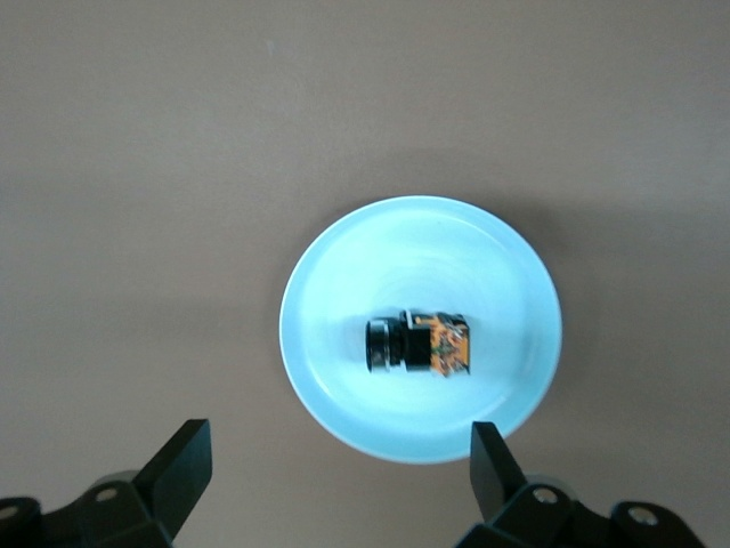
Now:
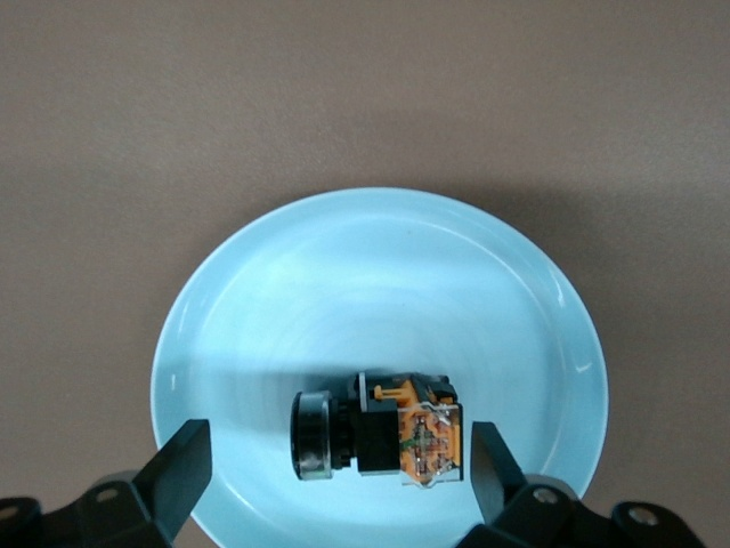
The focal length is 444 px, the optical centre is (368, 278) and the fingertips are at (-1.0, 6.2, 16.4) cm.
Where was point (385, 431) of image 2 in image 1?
[422, 341]
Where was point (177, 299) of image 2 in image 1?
[298, 264]
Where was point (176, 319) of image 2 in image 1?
[296, 276]
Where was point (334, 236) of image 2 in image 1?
[393, 225]
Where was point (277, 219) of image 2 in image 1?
[360, 215]
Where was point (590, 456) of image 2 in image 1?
[549, 362]
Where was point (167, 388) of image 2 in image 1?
[288, 321]
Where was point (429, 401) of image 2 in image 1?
[449, 323]
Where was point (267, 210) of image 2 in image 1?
[352, 209]
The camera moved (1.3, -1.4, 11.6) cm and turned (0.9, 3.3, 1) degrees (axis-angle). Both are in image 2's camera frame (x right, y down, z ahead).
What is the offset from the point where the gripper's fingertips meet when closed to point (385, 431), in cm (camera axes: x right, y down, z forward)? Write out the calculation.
Match in image 1: (422, 341)
Lens distortion: small
With the camera's turn undone = (422, 341) rotated by (-0.9, -3.3, -1) degrees = (397, 347)
Shift in y = 347 - 431 = -84 px
Pixels from centre = 347 - 278 = 69 px
Depth = (focal length * move down - pixels from centre * move ahead) / shift = (444 * (-1.4) - 69 * 11.6) / (-84) = (-621.6 - 800.4) / (-84) = -1422 / (-84) = 16.9 cm
Right of the camera = (x - centre x) * depth / focal length = (385 - 368) * 16.9 / 444 = 0.6 cm
Down from the camera = (y - centre y) * depth / focal length = (431 - 278) * 16.9 / 444 = 5.8 cm
Offset = (right, down, depth) - fingertips = (0.6, 5.8, 16.9) - (-1.0, 6.2, 16.4) = (1.6, -0.4, 0.5) cm
Between the fingers? maybe
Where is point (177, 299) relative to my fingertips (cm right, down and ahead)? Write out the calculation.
Match in image 1: (298, 264)
Lens distortion: small
With the camera's turn undone = (298, 264) rotated by (-0.9, -3.3, -1) degrees = (271, 272)
Shift in x = 271 - 177 = 94 px
Pixels from centre = 271 - 368 = -97 px
Depth = (focal length * move right - pixels from centre * move ahead) / shift = (444 * 1.3 - (-97) * 11.6) / 94 = (577.2 - (-1125.2)) / 94 = 1702.4 / 94 = 18.1 cm
Right of the camera = (x - centre x) * depth / focal length = (177 - 368) * 18.1 / 444 = -7.8 cm
Down from the camera = (y - centre y) * depth / focal length = (299 - 278) * 18.1 / 444 = 0.9 cm
Offset = (right, down, depth) - fingertips = (-7.8, 0.9, 18.1) - (-1.0, 6.2, 16.4) = (-6.8, -5.3, 1.7) cm
Between the fingers? no
